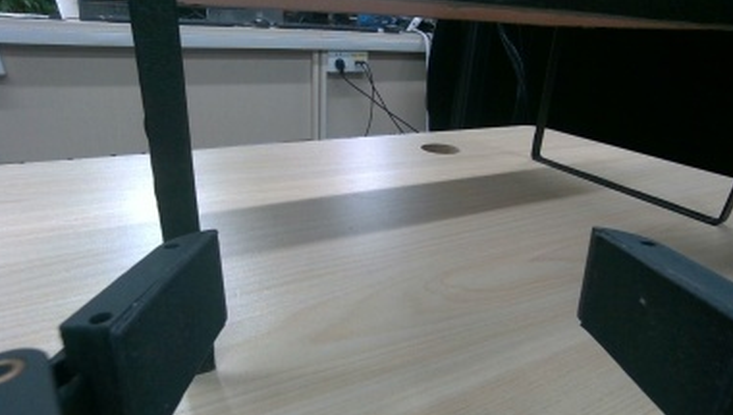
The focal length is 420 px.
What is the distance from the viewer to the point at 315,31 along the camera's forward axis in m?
1.557

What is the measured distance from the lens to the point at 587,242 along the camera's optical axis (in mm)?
380

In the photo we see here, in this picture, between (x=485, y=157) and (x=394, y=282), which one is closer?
(x=394, y=282)

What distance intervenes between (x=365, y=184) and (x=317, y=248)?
17.4 centimetres

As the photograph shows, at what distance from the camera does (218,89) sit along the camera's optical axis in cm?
145.9

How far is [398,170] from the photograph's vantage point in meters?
0.560

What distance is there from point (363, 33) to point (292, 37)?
0.332 m

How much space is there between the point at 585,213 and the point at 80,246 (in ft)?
1.557

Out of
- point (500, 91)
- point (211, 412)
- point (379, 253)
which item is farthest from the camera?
point (500, 91)

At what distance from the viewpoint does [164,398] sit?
72 millimetres

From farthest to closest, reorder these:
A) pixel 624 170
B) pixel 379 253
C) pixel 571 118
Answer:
pixel 571 118 > pixel 624 170 > pixel 379 253

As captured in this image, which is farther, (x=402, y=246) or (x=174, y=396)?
(x=402, y=246)

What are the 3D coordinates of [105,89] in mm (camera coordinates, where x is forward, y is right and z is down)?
(1274, -798, -360)

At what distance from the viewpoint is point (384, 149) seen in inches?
26.07

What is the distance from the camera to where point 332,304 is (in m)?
0.271

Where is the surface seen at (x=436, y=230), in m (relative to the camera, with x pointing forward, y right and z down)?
(0.386, 0.065, 0.021)

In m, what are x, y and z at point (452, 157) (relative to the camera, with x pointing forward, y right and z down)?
(0.638, 0.131, -0.076)

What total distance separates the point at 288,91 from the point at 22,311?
4.722ft

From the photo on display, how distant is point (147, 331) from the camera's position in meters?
0.067

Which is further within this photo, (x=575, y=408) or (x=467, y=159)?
(x=467, y=159)

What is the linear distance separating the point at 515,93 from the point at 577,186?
970 mm

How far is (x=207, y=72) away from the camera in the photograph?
141.9cm

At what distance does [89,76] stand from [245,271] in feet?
4.171
